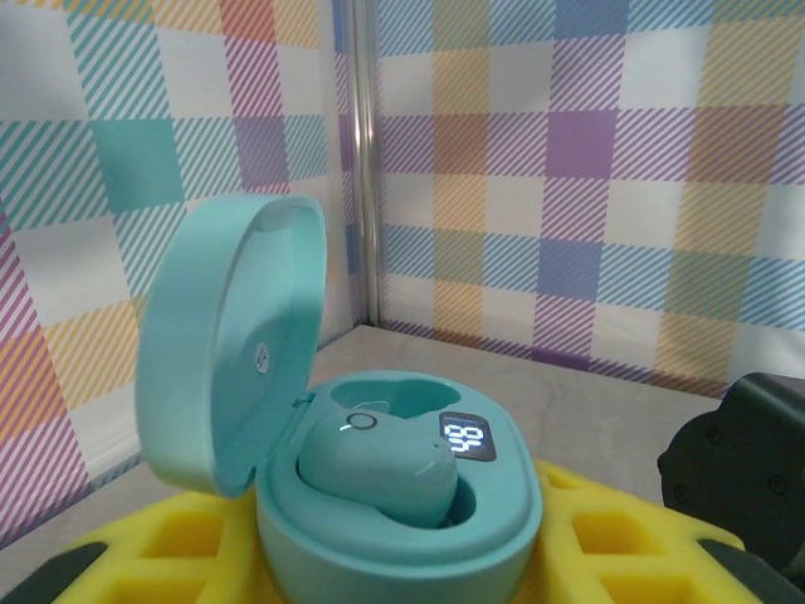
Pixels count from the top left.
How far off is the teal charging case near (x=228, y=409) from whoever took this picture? 7cm.
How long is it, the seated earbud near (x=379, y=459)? 2cm.
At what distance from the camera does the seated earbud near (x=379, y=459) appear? 6cm.
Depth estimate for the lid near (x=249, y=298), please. 8cm.
